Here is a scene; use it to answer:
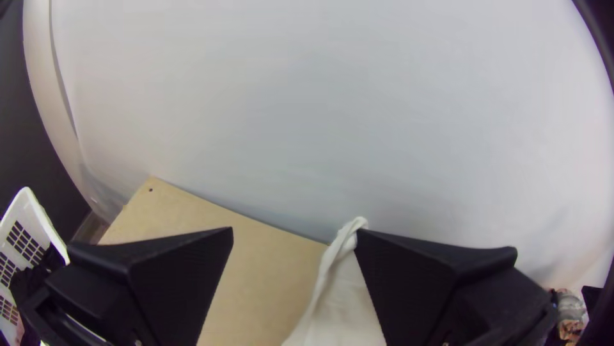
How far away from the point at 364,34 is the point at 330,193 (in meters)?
0.18

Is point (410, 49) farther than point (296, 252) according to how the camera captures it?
No

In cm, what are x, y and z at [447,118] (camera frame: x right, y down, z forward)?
(14.5, -5.5, 16.3)

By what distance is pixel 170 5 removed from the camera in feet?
0.47

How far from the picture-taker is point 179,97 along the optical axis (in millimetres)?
222

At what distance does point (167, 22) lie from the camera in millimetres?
156

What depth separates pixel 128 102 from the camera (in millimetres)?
247

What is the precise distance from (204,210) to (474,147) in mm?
362

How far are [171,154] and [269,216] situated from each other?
0.579 ft

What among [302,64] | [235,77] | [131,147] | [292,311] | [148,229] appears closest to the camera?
[302,64]

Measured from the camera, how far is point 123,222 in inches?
10.59

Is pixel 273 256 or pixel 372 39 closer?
pixel 372 39

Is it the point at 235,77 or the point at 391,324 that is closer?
the point at 391,324

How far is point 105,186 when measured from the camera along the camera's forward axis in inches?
18.75

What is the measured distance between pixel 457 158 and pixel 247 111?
229mm

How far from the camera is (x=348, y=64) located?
159mm

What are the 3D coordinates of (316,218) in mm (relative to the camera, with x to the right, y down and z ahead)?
(35, 57, 304)

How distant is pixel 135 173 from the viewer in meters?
0.36

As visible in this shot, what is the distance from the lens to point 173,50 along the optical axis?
7.05 inches

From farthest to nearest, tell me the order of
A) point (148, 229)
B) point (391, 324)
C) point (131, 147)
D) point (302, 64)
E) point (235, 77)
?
point (131, 147)
point (148, 229)
point (235, 77)
point (302, 64)
point (391, 324)

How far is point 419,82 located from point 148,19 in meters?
0.28

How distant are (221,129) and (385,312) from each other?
235 mm

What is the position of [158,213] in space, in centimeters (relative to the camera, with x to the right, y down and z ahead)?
(-20.5, 5.6, 29.3)
